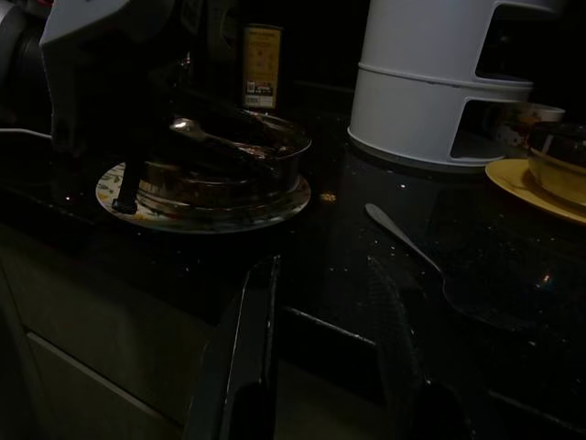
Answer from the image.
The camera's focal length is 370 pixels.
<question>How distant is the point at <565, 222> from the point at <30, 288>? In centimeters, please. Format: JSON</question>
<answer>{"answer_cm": 60.9}</answer>
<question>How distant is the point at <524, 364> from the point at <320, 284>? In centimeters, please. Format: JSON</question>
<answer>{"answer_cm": 12.0}</answer>
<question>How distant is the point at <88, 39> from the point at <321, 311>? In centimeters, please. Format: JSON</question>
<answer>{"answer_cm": 17.4}</answer>
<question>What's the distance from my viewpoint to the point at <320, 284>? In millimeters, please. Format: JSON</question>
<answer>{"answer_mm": 240}</answer>
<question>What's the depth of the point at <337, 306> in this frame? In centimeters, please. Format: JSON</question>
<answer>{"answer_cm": 22.2}</answer>
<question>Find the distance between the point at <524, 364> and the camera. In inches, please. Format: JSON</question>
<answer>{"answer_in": 7.7}</answer>
